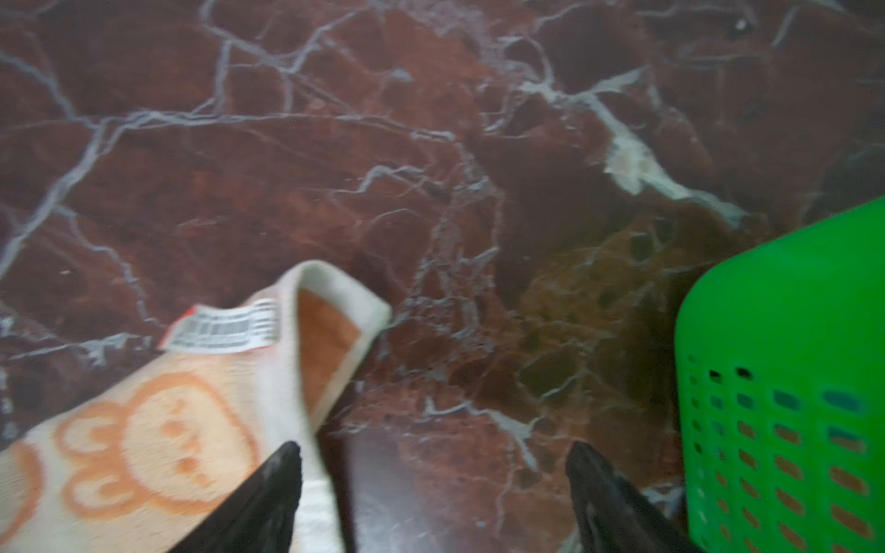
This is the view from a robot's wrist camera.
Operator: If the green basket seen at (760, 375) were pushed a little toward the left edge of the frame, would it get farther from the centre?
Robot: no
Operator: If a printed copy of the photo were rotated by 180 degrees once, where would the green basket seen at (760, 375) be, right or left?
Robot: left
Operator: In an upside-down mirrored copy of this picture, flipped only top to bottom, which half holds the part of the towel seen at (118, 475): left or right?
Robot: left
